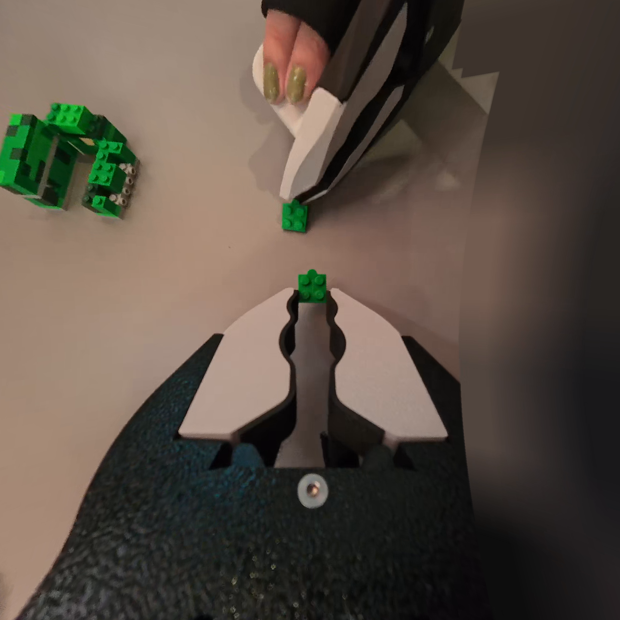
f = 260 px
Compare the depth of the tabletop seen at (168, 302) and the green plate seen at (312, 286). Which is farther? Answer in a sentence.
Between the tabletop seen at (168, 302) and the green plate seen at (312, 286), the more distant from the lens is the tabletop.

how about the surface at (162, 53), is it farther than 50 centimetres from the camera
no

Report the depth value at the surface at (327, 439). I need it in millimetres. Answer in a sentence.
The surface at (327, 439) appears at a camera distance of 152 millimetres.

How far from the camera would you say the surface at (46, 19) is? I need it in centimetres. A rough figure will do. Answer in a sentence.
The distance from the camera to the surface at (46, 19) is 22 centimetres.

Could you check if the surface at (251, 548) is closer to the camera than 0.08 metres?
yes

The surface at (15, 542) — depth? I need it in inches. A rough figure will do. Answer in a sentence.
The distance from the camera to the surface at (15, 542) is 6 inches.

